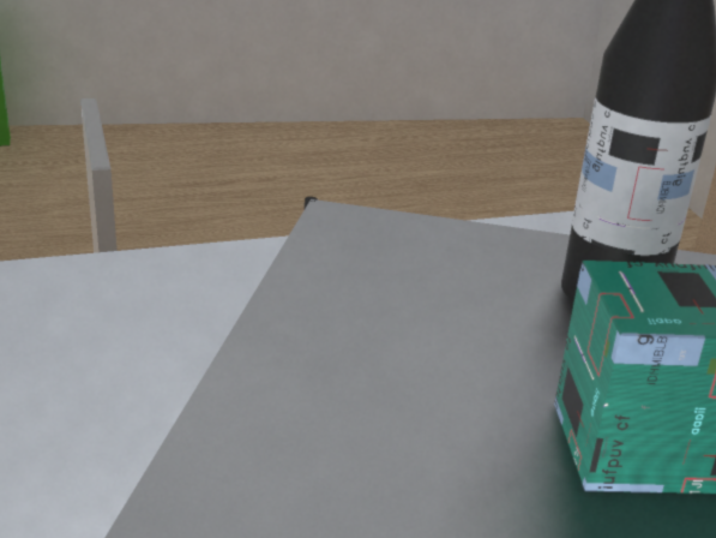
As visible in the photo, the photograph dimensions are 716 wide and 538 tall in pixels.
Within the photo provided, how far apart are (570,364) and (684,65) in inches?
6.31

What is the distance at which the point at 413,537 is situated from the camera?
367 millimetres

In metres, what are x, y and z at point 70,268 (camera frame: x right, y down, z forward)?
(-0.363, -0.001, 1.180)

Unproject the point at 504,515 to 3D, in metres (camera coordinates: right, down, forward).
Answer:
(0.060, 0.100, 0.381)

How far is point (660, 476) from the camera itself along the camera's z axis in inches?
15.49

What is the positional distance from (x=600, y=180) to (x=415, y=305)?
4.76 inches

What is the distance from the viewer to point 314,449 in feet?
1.35

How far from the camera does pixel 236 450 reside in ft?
1.33

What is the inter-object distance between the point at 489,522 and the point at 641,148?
0.21m

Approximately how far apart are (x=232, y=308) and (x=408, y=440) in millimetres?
721

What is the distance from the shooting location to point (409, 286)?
21.37 inches

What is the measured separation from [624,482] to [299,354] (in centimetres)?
17.0

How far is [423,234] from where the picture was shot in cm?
60.3

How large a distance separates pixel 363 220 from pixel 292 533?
28.7 cm

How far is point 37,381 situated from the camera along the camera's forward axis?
3.181ft

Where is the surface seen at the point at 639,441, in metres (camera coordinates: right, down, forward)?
(0.116, 0.071, 0.384)

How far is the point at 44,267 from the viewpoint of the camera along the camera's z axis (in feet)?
3.87

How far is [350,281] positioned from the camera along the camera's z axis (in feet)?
1.78
